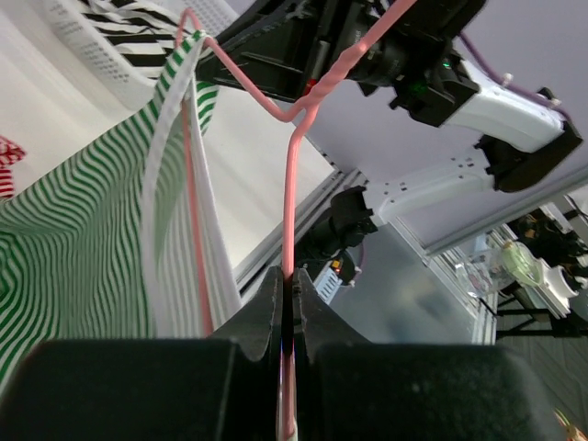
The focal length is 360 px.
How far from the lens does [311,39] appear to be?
27.1 centimetres

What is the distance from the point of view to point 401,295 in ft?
2.651

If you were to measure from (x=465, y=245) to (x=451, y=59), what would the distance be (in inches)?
30.77

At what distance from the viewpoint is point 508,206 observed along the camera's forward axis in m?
0.814

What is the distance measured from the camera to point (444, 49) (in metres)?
0.325

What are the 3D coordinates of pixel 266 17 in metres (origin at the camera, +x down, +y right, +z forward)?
(-0.150, -0.021, 0.258)

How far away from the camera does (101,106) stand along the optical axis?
0.571 metres

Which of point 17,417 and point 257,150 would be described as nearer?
point 17,417

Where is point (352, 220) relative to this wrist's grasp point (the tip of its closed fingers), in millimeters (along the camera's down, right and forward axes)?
(-24, 98, 455)

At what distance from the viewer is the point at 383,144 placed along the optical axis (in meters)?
0.887

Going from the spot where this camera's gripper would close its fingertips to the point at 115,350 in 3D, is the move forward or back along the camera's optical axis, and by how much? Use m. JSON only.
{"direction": "back", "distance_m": 0.116}

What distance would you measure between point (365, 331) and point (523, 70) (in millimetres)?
582

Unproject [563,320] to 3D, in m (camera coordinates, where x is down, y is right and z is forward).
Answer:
(0.405, 1.127, 1.488)

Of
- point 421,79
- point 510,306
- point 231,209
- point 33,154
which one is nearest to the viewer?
point 421,79

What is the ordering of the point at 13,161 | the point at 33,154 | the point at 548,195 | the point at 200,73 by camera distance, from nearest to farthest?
the point at 200,73 < the point at 13,161 < the point at 33,154 < the point at 548,195

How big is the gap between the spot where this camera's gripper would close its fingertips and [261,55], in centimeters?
18.6

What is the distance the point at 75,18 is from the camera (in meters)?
0.499

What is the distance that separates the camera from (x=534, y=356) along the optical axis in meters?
3.052

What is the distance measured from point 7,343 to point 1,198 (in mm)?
175

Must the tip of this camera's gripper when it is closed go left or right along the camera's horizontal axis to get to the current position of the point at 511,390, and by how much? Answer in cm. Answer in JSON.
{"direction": "right", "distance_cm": 2.1}

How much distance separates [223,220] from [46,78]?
1.119 ft

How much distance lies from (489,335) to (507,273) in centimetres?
17.5

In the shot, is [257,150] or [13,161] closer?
[13,161]

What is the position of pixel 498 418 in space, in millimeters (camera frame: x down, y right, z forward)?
(17, 17, 30)

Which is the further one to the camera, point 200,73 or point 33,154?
point 33,154

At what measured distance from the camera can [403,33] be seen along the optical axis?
314mm

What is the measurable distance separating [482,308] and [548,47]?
2.189ft
